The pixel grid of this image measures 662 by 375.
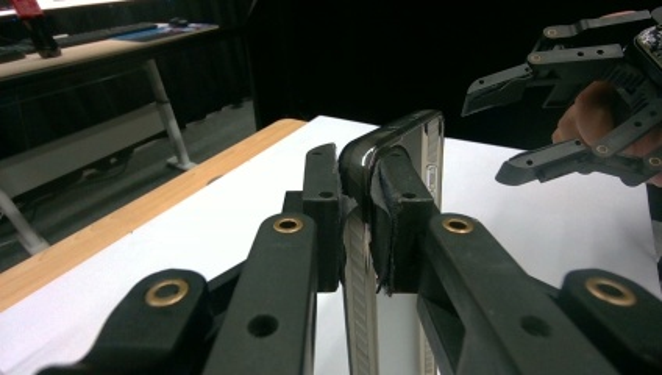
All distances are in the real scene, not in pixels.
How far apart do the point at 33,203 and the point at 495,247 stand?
2229 millimetres

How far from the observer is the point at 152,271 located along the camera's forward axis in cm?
35.0

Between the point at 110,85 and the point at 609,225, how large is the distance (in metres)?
2.17

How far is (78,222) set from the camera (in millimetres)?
1553

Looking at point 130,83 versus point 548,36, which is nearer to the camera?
point 548,36

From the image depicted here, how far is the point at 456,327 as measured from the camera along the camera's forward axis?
7.2cm

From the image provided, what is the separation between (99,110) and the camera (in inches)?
71.20

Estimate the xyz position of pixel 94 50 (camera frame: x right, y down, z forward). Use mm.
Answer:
(-759, -441, 1080)

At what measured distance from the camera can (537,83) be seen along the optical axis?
0.22 meters

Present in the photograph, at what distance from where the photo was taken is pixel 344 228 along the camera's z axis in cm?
9.0

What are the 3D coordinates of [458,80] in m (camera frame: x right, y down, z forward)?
(0.430, -0.362, 1.138)

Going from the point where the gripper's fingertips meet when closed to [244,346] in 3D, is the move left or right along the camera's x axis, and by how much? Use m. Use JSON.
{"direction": "left", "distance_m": 0.022}

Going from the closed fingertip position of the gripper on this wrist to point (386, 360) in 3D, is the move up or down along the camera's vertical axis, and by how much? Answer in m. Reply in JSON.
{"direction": "down", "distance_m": 0.053}

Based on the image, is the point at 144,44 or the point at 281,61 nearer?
the point at 144,44

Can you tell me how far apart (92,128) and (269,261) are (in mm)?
1848

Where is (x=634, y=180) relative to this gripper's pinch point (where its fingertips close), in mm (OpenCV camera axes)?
(153, -6, 68)

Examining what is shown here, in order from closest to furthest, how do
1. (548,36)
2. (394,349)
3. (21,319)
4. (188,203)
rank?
1. (394,349)
2. (548,36)
3. (21,319)
4. (188,203)

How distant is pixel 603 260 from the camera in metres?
0.32

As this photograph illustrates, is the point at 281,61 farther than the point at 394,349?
Yes

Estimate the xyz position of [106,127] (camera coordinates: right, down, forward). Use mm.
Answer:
(-1043, -283, 1568)

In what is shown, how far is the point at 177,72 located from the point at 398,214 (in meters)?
2.42

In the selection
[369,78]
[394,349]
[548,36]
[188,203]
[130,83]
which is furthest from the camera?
[130,83]

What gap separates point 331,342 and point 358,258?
0.21m

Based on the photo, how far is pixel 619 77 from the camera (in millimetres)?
201

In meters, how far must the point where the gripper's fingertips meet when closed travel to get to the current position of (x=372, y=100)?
1.37

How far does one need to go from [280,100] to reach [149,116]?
2.241 feet

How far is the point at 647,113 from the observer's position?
0.18m
